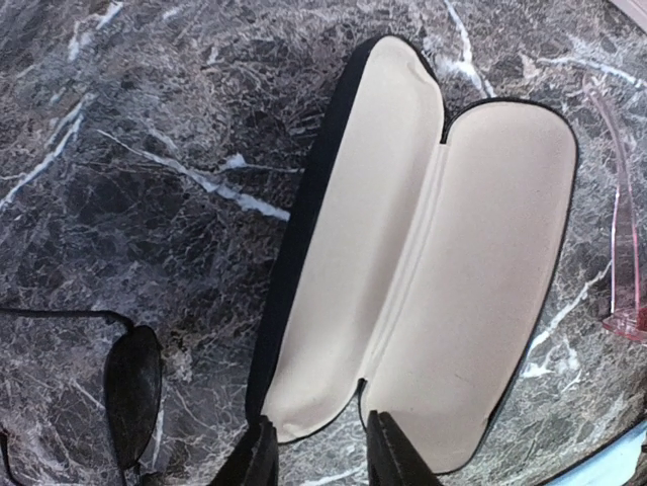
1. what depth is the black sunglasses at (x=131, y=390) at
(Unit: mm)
About 120 mm.
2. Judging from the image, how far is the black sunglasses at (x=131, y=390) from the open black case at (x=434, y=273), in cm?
About 13.3 cm.
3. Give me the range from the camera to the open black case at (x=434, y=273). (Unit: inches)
About 5.3 in.
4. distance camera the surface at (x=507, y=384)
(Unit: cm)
About 10.5 cm.
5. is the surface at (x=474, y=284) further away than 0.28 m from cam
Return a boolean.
False
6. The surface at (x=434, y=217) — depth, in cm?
About 14.0 cm.
